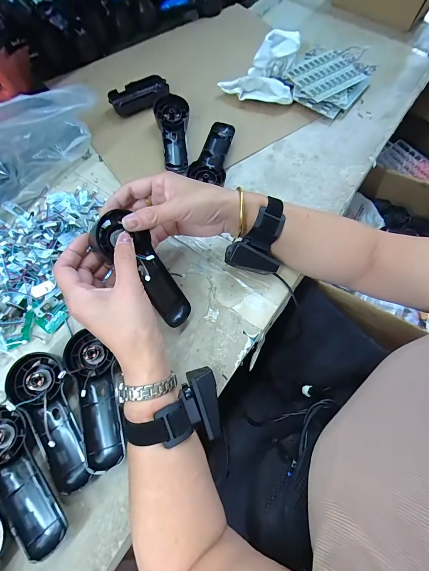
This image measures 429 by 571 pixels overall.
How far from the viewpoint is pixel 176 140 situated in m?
0.48

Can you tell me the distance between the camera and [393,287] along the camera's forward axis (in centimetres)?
33.5

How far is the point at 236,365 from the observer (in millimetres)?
347

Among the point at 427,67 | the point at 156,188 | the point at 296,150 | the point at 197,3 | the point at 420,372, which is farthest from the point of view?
the point at 197,3

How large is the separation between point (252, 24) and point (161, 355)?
2.683 ft

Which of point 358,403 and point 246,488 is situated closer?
point 358,403

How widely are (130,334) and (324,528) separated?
201mm

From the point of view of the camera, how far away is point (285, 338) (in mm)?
468

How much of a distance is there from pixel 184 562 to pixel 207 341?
0.669 feet

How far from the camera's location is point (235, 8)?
643 millimetres

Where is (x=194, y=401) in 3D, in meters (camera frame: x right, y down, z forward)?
(-0.021, 0.122, 0.286)

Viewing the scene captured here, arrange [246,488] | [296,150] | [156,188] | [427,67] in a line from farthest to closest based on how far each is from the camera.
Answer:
[427,67], [296,150], [246,488], [156,188]

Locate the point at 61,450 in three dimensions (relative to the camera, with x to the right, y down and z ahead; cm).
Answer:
(-16.7, 18.1, 29.9)

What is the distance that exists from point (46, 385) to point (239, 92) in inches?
22.45

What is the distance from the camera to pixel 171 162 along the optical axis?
464mm

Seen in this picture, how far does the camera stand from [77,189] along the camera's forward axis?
1.452 ft

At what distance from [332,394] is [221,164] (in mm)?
399

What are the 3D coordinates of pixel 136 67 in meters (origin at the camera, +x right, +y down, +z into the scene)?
(-0.196, -0.546, 0.684)

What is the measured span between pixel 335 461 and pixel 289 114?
1.828 ft

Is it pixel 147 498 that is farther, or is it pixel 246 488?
pixel 246 488

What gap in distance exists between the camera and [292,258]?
14.53 inches

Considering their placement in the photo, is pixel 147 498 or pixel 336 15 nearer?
pixel 147 498

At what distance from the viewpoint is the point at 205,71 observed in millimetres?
815
